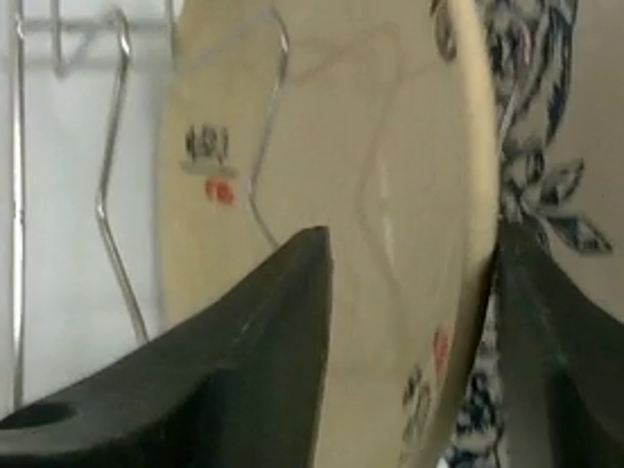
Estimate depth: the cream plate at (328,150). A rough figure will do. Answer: 8 inches
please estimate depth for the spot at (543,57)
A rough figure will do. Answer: 8 inches
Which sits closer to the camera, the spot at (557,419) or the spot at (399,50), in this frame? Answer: the spot at (557,419)
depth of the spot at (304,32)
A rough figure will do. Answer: 8 inches
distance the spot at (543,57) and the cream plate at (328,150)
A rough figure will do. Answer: 2 inches
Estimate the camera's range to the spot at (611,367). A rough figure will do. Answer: 3 inches
